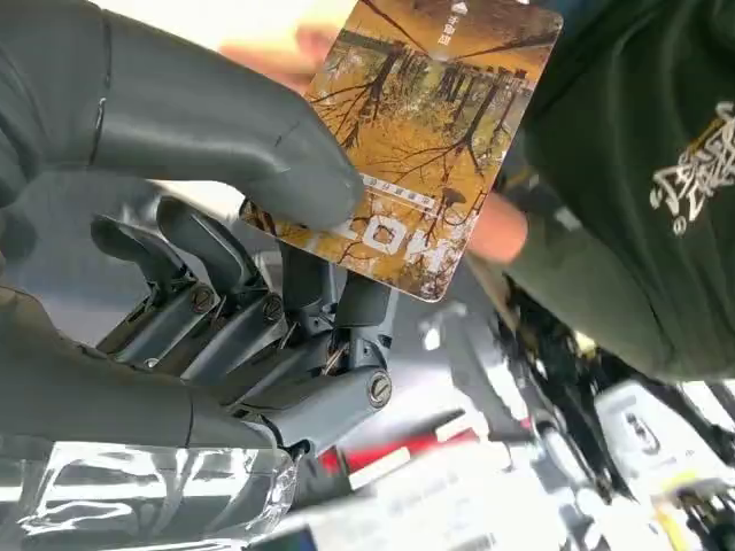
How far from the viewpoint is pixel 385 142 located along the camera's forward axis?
134mm

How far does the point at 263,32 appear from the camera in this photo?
0.405 m

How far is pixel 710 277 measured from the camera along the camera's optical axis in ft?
1.725

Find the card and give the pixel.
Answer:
(426, 126)

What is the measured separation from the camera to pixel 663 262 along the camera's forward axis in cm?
54.8

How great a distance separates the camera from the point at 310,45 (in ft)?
1.417

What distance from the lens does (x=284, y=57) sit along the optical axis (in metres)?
0.432

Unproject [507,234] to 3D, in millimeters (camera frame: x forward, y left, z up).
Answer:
(542, -150, 44)

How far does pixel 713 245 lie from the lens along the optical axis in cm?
52.1

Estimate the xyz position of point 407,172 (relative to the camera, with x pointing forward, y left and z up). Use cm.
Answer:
(13.0, -1.0, 2.7)

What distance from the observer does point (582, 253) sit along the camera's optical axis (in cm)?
55.3

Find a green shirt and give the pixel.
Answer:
(686, 195)
